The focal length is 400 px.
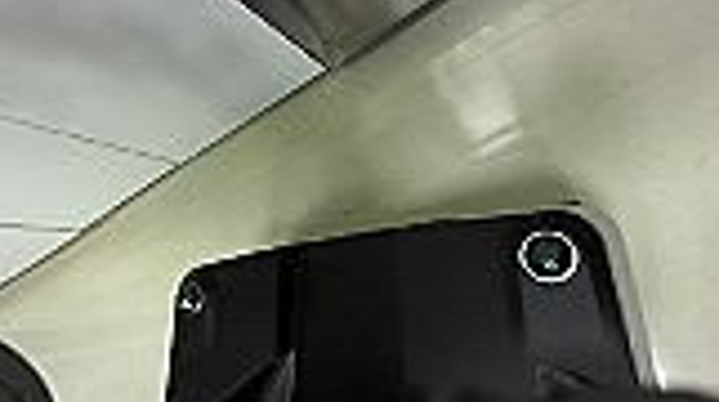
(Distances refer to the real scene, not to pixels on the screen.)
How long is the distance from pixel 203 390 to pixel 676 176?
78.8 cm

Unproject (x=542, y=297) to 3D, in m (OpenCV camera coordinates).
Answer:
(0.185, 0.098, 0.408)

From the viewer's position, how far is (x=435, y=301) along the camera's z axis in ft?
1.511

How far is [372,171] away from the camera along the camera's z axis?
0.857m

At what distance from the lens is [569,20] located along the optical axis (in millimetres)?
718

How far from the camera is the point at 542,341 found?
0.401 m

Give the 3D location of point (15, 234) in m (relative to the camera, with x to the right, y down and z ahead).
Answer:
(-0.961, 0.094, 1.127)

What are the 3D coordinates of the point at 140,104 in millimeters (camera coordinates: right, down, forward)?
(-427, -188, 788)

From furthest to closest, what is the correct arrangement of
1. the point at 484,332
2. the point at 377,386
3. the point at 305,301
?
the point at 305,301
the point at 377,386
the point at 484,332

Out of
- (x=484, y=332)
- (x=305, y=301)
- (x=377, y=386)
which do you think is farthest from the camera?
(x=305, y=301)

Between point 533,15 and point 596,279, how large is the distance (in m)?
0.560

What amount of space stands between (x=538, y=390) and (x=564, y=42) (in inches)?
24.50

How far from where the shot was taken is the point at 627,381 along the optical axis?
0.363 metres

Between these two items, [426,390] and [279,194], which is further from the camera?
[279,194]

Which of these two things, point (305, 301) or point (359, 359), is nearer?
point (359, 359)

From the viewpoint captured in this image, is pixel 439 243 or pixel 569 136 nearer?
pixel 439 243

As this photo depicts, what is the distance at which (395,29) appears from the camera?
0.880 meters

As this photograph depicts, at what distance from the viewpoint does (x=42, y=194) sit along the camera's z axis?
3.205 ft

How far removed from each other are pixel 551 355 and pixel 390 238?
0.797 ft

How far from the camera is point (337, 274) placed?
589 millimetres

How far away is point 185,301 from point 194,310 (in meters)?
0.021

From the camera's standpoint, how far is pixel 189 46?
0.688 m

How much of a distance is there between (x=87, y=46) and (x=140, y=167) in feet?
1.336
